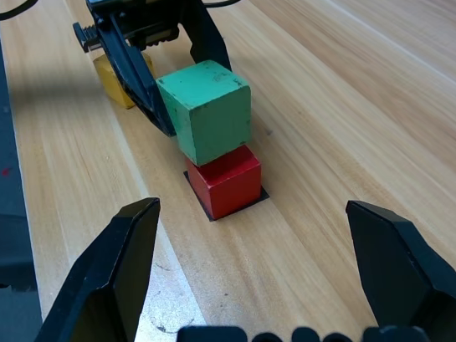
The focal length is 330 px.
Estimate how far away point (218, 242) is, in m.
0.23
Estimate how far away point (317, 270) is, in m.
0.21
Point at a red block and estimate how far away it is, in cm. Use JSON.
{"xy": [228, 180], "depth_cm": 21.3}
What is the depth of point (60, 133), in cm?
30.4
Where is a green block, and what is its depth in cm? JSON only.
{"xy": [209, 98], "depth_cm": 17.4}
